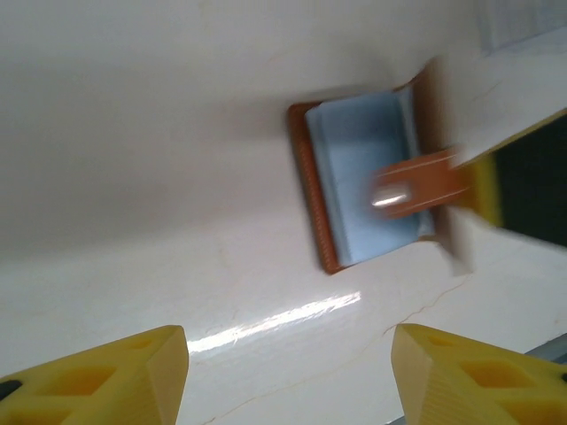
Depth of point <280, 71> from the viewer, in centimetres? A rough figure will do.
Its depth is about 21 cm.
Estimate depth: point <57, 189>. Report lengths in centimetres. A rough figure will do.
I'd estimate 16 cm.
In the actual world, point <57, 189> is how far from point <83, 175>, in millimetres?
Best guess: 13 mm.
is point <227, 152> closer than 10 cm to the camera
No.
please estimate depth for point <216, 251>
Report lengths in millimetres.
Depth: 193 mm.
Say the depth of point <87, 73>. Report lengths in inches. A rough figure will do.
Estimated at 7 in.
